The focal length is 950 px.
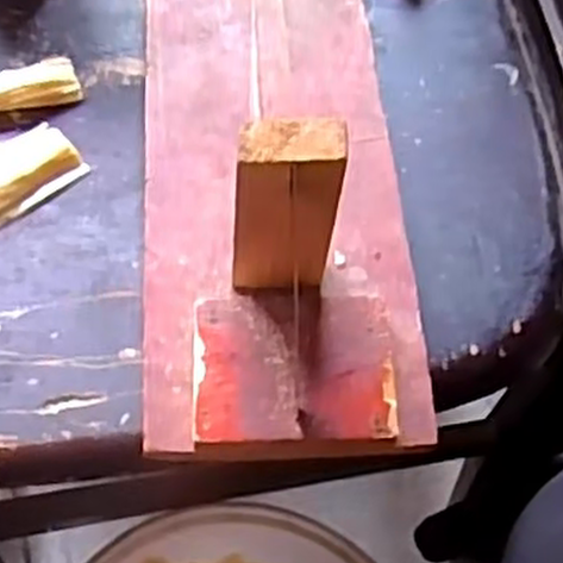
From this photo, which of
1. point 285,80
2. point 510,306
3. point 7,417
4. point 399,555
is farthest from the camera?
point 399,555

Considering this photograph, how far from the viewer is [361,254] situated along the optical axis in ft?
1.41

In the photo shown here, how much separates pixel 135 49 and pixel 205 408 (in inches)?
8.63

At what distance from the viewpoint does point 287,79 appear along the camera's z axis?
18.84 inches

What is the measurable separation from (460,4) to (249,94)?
0.15 meters

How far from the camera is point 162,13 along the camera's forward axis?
496 millimetres

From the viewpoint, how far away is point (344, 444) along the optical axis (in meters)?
0.38

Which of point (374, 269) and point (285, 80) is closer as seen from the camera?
point (374, 269)

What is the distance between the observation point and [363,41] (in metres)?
0.49

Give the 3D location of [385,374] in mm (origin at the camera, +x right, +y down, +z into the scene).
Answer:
(42, 38, 389)

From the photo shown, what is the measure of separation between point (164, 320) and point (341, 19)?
0.643 feet

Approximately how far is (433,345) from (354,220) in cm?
6.7

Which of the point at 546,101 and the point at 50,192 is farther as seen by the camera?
the point at 546,101

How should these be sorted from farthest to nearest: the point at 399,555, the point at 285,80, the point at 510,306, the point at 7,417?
the point at 399,555 > the point at 285,80 > the point at 510,306 > the point at 7,417

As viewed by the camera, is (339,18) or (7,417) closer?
(7,417)

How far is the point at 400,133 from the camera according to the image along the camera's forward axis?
48.5cm

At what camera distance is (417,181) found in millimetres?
470

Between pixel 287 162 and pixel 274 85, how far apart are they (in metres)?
0.15

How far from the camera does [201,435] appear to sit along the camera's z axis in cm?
37.3

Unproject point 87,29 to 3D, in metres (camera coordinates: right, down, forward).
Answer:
(-0.104, -0.135, 0.509)

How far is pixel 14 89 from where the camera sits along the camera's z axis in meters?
0.48

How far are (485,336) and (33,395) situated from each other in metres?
0.20

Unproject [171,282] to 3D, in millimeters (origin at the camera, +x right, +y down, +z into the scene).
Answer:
(-48, 1, 417)
